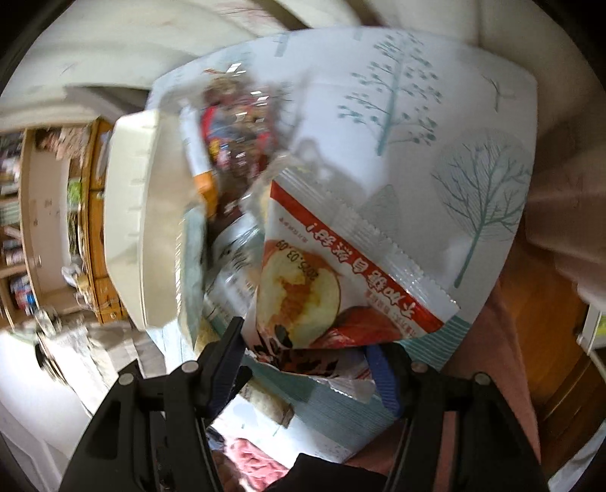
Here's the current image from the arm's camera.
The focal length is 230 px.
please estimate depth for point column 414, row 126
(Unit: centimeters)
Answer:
Approx. 14.2 cm
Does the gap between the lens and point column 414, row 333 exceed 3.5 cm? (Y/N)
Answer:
Y
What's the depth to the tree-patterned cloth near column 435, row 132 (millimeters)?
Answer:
Approx. 135 mm
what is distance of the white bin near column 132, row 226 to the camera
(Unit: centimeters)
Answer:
Approx. 39.7 cm
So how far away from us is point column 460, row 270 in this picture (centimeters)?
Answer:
Approx. 14.5 cm
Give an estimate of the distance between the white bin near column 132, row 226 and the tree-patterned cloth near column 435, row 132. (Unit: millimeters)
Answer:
Approx. 537 mm
